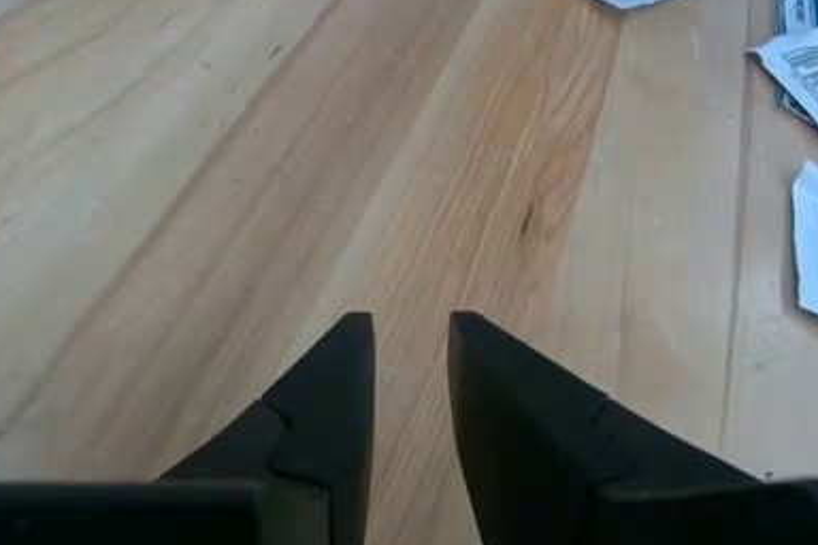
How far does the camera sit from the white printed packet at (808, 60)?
It's about 24.3 cm away.

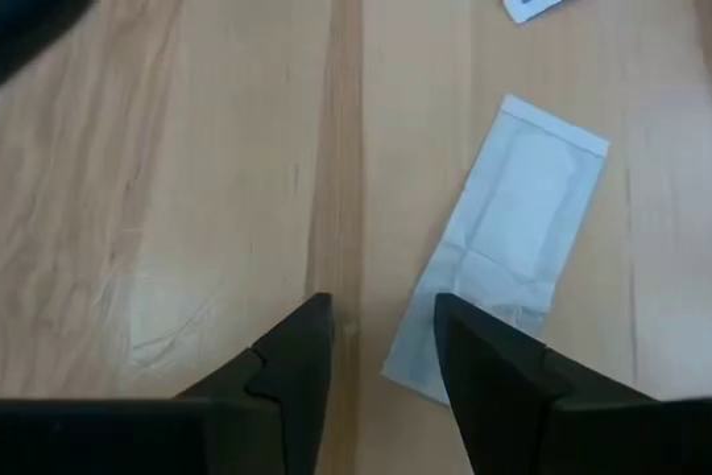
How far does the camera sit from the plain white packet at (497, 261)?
It's about 11.7 cm away.

